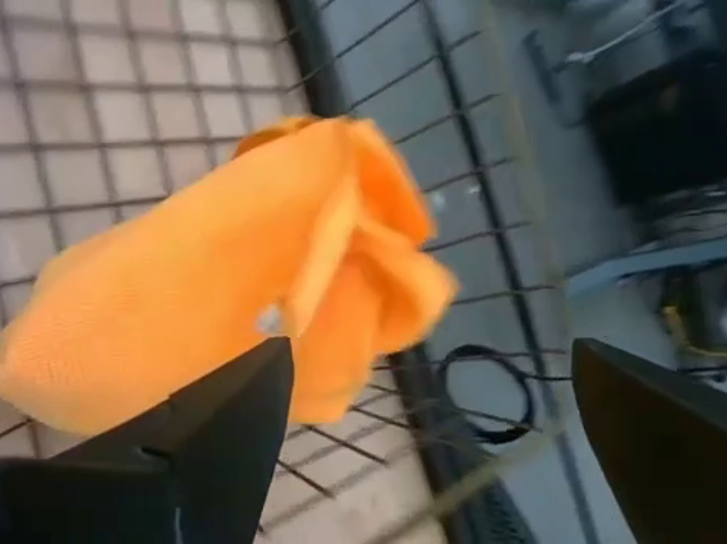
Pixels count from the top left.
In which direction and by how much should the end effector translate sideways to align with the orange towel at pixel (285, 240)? 4.8 cm to the left
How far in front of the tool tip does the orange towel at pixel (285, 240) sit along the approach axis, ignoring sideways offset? 7.5 cm
